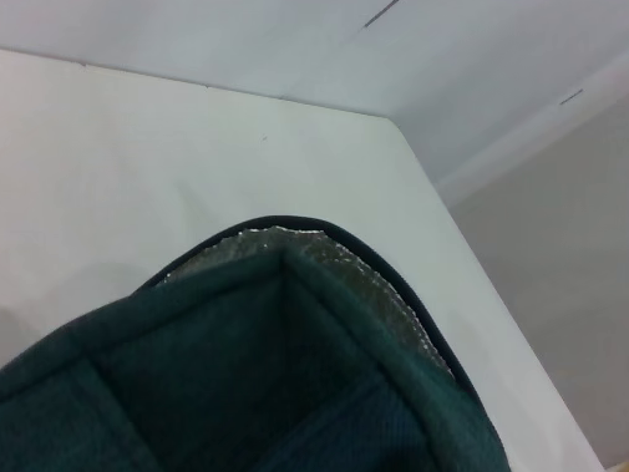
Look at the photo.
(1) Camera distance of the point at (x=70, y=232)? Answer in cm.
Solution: The depth is 39.8 cm.
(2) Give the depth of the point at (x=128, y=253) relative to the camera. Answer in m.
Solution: Roughly 0.425 m.
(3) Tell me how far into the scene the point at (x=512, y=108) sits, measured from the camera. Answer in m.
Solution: 1.089 m, roughly.
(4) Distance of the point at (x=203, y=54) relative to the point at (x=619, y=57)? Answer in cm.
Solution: My estimate is 76.2 cm.
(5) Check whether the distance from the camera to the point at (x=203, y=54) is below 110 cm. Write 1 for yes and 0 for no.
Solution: 1
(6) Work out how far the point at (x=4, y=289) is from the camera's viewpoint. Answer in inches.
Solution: 13.6 in or so.
